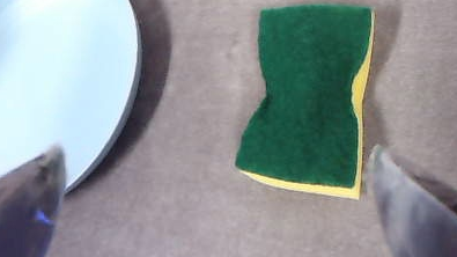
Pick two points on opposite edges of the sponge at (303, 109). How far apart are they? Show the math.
Real size ≈ 10.3 cm
Endpoints: (297, 190), (312, 4)
Apparent size = √((312 - 297)² + (190 - 4)²) = 187 px
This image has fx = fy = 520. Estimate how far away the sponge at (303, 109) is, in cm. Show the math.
Depth = focal length · real size / apparent size = 520 · 10.3 / 187 = 28.6 cm
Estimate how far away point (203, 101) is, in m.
0.35
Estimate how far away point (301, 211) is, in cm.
29.5
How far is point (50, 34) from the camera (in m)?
0.43
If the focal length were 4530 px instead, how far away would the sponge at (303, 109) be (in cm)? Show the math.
Depth = focal length · real size / apparent size = 4530 · 10.3 / 187 = 249.5 cm
